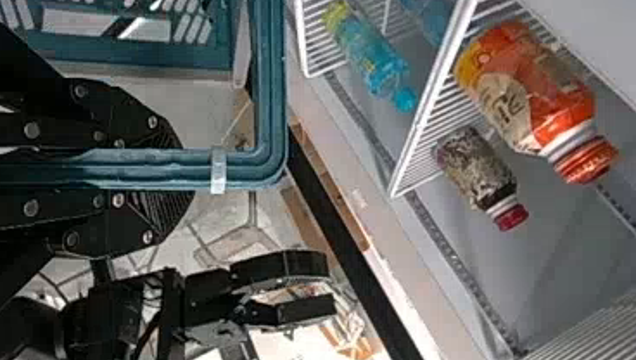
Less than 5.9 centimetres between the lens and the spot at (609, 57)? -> no
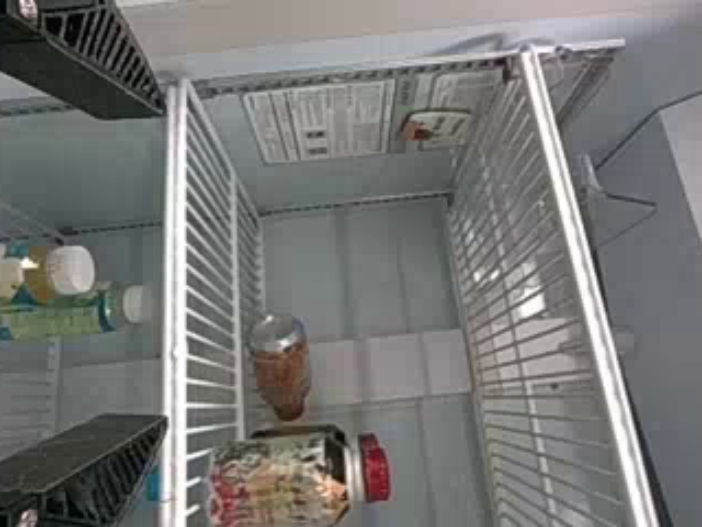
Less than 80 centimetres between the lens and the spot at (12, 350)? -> yes
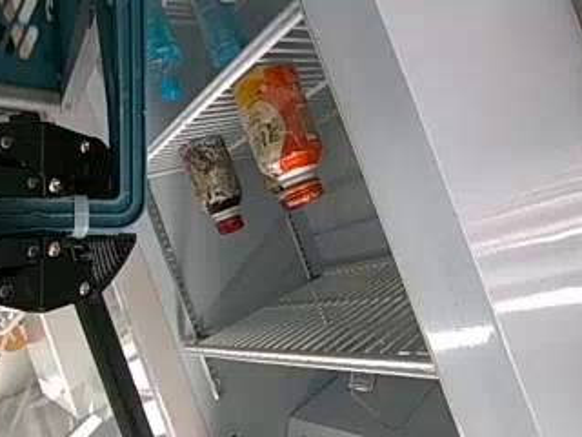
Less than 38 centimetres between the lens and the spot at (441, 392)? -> no
